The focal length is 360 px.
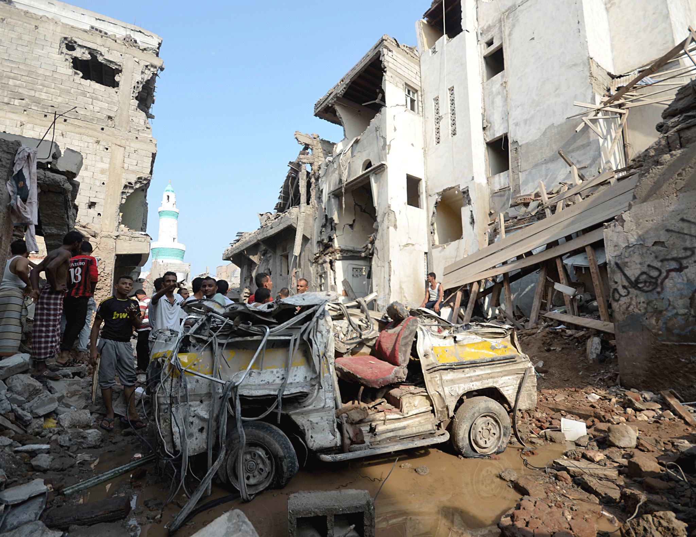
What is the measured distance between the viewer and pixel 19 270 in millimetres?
4688

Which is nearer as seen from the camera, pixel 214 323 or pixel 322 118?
pixel 214 323

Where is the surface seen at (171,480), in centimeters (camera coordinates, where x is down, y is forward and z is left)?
(216, 366, 179)

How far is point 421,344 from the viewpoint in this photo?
14.3 feet

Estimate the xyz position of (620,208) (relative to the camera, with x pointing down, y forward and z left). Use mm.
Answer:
(-1111, 6621, -5010)

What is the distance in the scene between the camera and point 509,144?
13.7m

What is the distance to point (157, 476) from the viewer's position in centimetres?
373

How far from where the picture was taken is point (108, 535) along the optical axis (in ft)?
9.08

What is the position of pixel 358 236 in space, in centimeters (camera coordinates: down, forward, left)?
(-150, 1711, -48)

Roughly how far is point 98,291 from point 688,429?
1530 cm

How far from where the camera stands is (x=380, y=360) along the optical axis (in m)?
4.59

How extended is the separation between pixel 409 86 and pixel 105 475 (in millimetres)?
16996

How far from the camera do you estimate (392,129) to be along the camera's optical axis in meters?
15.0

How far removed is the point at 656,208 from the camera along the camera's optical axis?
532 cm

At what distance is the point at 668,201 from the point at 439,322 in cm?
376

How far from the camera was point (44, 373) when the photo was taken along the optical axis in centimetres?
491

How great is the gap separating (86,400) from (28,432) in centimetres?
108

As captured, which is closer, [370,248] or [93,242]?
[93,242]

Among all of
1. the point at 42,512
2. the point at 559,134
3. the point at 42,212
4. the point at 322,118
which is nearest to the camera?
the point at 42,512

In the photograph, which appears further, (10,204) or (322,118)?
(322,118)

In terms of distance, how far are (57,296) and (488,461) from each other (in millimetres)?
6120

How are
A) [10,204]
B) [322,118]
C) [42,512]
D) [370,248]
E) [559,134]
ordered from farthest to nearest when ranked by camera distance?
[322,118], [370,248], [559,134], [10,204], [42,512]

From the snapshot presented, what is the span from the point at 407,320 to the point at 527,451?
6.87 feet
